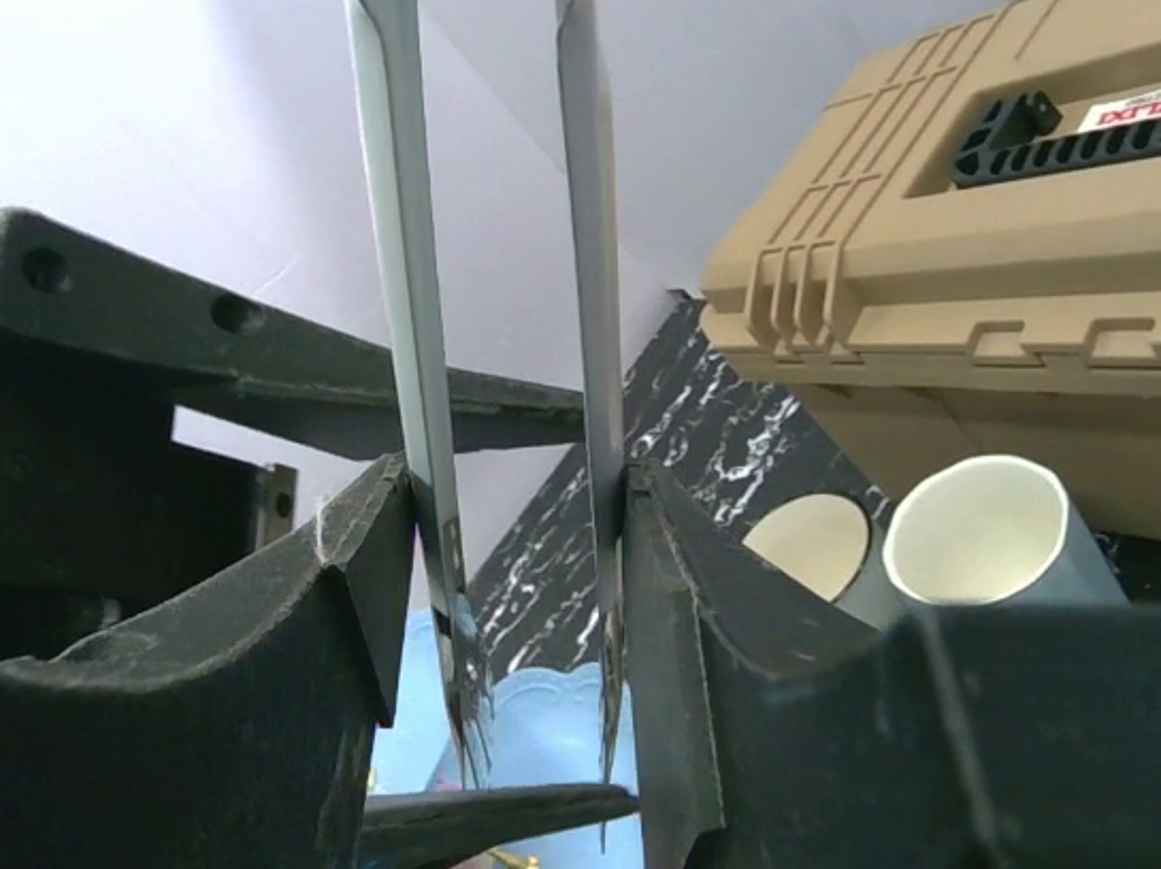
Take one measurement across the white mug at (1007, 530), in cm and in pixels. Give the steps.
Real size ≈ 8.2 cm
Edges: (891, 530), (1087, 530)
Size in pixels = 1087 - 891 = 196 px
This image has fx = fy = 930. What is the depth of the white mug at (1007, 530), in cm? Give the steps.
Distance = focal length * real size / size in pixels = 930 * 8.2 / 196 = 38.9 cm
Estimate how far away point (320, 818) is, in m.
0.085
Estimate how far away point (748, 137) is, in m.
0.805
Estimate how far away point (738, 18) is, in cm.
71.2
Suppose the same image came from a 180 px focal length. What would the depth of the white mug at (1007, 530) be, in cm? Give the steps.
Distance = focal length * real size / size in pixels = 180 * 8.2 / 196 = 7.5 cm
